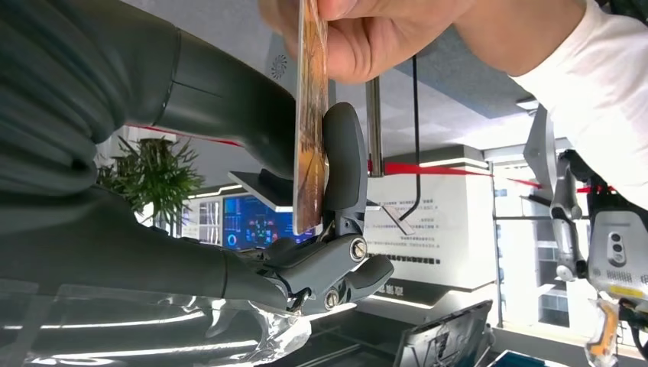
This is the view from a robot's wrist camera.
Operator: is the camera less than 4 meters away from the spot at pixel (224, 44)
Write 1 for yes and 0 for no.
Robot: 1
Operator: Can you estimate how far the spot at pixel (263, 35) is from the spot at pixel (224, 44)? Measure in m. Answer in a sentence.
Robot: It's about 0.27 meters.
Operator: How far back from the lens is the spot at pixel (263, 35)? Measure in m. Tell me briefly.
Robot: 1.99 meters, roughly.
